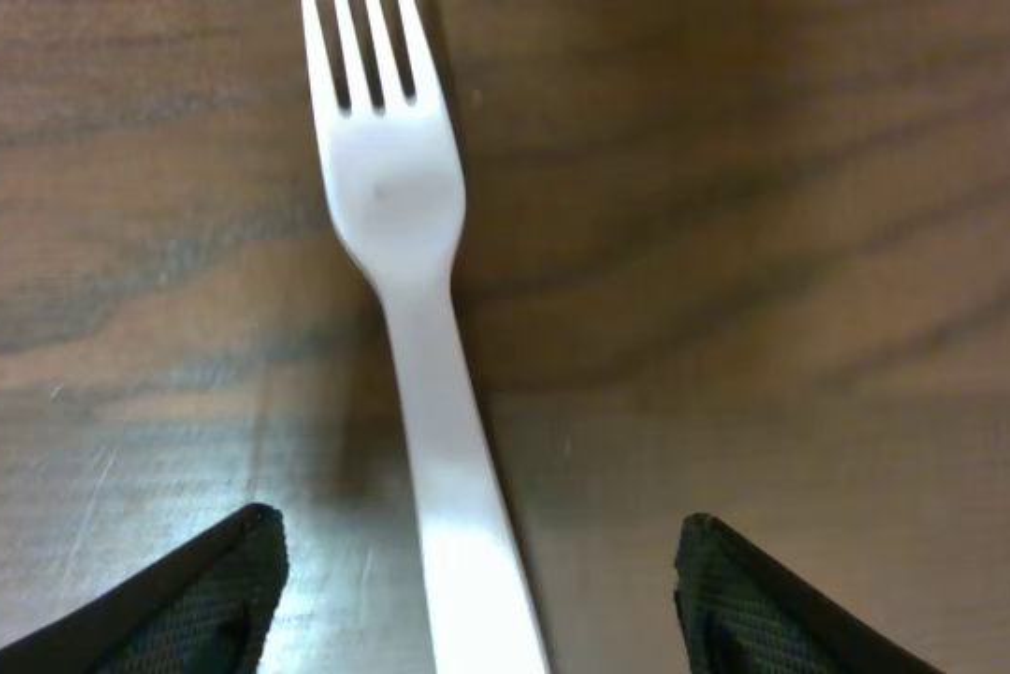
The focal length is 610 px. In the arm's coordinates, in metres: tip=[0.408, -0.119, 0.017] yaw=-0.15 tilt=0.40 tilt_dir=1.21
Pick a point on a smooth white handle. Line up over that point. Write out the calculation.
Smooth white handle: at (476, 586)
Going straight down, the gripper lands at: (465, 502)
Error right in the picture ≈ 0.003 m
Error up in the picture ≈ -0.018 m
Picture right, in the arm's axes = (cos(yaw), sin(yaw)) = (cos(-0.15), sin(-0.15)) = (0.989, -0.149)
Picture up, in the arm's axes = (-sin(yaw), cos(yaw)) = (0.149, 0.989)
Move = error right * picture right + error up * picture up = 0.003 * (0.989, -0.149) + (-0.018) * (0.149, 0.989) = (0.000, -0.018) m
Goal = tip + move = (0.408, -0.119) + (0.000, -0.018) = (0.408, -0.137) m
Length of the move = sqrt(0.000^2 + (-0.018)^2) = 0.018 m
Lined up before moving (within 0.02 m)? 0.018 < 0.02, so yes
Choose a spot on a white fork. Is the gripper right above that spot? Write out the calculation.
White fork: at (389, 150)
Going straight down, the gripper lands at: (465, 502)
Error right in the picture ≈ -0.014 m
Error up in the picture ≈ 0.069 m
Picture right, in the arm's axes = (cos(yaw), sin(yaw)) = (cos(-0.15), sin(-0.15)) = (0.989, -0.149)
Picture up, in the arm's axes = (-sin(yaw), cos(yaw)) = (0.149, 0.989)
Move = error right * picture right + error up * picture up = -0.014 * (0.989, -0.149) + 0.069 * (0.149, 0.989) = (-0.004, 0.070) m
Goal = tip + move = (0.408, -0.119) + (-0.004, 0.070) = (0.404, -0.049) m
Length of the move = sqrt((-0.004)^2 + 0.070^2) = 0.070 m
Lined up (within 0.02 m)? 0.070 >= 0.02, so no
